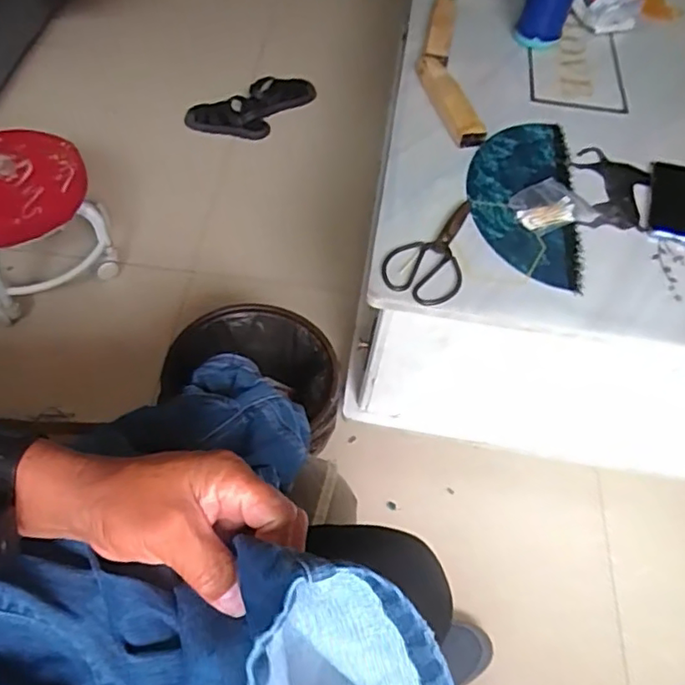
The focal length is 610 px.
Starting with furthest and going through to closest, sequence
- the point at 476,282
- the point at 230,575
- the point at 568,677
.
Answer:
the point at 568,677 → the point at 476,282 → the point at 230,575

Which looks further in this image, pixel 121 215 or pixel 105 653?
pixel 121 215

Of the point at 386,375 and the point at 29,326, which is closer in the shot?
the point at 386,375

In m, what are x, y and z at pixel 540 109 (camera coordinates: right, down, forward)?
(0.323, -0.384, 1.082)

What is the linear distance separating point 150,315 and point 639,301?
914 millimetres

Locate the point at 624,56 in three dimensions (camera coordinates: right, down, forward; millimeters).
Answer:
(503, -513, 1195)

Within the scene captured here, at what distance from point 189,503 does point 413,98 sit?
0.89 meters

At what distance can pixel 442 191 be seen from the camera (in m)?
0.92

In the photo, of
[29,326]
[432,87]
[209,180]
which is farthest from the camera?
[209,180]

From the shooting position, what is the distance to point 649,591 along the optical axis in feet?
3.29

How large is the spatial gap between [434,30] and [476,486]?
0.80 meters

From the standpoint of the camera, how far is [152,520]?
0.31 m

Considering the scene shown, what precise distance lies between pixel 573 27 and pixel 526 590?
1.03 m

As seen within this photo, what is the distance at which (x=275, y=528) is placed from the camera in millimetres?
326

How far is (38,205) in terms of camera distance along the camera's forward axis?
1044 millimetres

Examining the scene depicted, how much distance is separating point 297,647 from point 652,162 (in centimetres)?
93.2

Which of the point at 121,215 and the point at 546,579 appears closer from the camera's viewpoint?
the point at 546,579

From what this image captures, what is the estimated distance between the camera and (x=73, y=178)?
108.3 centimetres

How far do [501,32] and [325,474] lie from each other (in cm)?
92.9

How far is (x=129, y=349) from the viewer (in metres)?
1.27

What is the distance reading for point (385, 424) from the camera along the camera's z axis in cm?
102.2

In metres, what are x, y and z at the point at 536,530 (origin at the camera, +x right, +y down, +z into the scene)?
(0.322, 0.322, 1.043)

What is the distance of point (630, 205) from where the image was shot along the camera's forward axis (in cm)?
93.2
